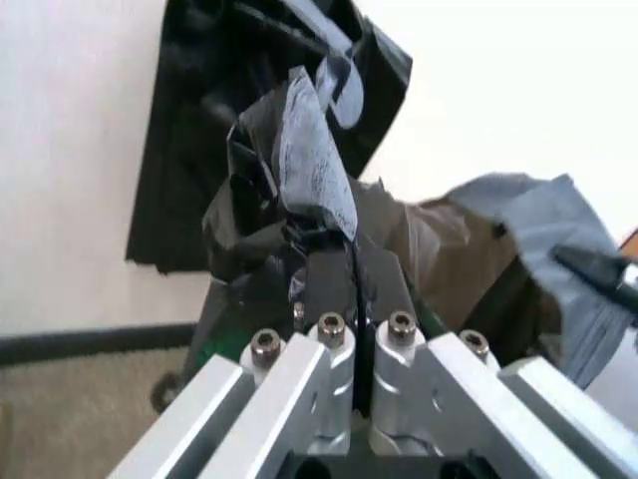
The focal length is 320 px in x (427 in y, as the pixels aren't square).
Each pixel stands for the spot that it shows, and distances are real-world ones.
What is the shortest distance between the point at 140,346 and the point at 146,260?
23.1 centimetres

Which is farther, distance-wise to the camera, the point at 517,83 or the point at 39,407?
the point at 517,83

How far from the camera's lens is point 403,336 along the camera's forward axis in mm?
88

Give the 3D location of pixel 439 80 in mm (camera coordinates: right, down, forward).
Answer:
(206, -209, 552)

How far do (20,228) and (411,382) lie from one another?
53.2 cm

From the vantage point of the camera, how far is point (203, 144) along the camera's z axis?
0.376 m

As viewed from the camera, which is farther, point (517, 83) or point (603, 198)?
point (603, 198)

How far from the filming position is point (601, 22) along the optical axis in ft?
2.054

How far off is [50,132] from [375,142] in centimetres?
41.2

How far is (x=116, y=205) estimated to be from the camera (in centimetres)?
45.1

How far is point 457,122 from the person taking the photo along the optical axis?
622 mm

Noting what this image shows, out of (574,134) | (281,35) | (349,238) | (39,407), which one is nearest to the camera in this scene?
(349,238)

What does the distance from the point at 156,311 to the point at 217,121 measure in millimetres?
348

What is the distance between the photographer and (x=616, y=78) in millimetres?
741

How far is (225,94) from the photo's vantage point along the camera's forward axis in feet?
1.134

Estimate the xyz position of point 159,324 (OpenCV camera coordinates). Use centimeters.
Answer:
(-30.1, 11.6, 61.0)

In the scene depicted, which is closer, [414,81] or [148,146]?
[148,146]

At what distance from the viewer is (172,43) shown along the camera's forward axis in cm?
31.1

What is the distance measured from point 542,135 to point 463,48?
0.360 metres

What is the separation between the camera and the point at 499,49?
1.855 ft

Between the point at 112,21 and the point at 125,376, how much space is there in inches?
17.74

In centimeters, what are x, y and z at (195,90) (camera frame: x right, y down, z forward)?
(-13.0, -12.1, 34.0)

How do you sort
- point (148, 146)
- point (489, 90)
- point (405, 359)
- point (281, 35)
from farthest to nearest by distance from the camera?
1. point (489, 90)
2. point (148, 146)
3. point (281, 35)
4. point (405, 359)
